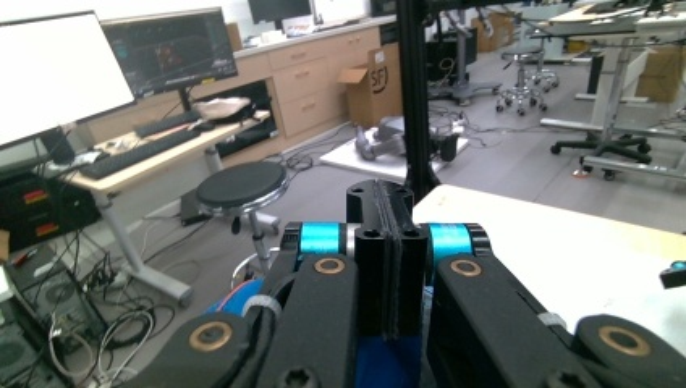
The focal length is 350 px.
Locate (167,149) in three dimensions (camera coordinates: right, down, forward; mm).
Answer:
(-684, -173, 1362)

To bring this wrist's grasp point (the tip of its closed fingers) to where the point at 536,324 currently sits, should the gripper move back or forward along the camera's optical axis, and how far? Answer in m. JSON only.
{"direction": "back", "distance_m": 0.057}

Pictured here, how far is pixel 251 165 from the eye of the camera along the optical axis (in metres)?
1.27

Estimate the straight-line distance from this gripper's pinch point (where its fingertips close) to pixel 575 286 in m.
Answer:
0.52

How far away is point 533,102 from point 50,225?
3.72m

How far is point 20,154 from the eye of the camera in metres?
2.16

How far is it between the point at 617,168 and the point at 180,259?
2.32m

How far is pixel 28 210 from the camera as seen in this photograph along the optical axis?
206.6cm

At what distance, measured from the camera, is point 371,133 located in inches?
109.14

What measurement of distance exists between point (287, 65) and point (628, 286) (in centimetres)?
271.6

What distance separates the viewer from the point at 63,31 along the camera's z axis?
4.073ft

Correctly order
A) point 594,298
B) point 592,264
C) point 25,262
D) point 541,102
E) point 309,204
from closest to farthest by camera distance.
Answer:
point 594,298, point 592,264, point 25,262, point 309,204, point 541,102

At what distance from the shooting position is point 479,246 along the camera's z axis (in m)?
0.09

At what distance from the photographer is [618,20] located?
1.66m

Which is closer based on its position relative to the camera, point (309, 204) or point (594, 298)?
point (594, 298)

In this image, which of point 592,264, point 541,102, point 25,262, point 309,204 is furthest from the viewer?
point 541,102

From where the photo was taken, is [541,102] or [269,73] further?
[541,102]

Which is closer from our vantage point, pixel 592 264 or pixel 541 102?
pixel 592 264

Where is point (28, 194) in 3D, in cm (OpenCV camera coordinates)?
(-184.6, 0.5, 204.3)

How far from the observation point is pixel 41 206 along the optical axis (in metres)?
2.10

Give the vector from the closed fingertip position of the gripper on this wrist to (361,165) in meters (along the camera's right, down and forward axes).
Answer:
(0.116, -0.200, 2.288)

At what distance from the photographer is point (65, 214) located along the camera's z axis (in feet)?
7.12

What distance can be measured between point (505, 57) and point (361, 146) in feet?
4.97

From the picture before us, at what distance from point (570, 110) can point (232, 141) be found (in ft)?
8.81

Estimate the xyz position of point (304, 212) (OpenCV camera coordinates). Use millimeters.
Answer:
(-219, 107, 2018)

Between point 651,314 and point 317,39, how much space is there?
293.4 cm

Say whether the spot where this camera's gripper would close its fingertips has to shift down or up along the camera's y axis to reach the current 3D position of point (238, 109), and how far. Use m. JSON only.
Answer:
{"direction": "up", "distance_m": 0.385}
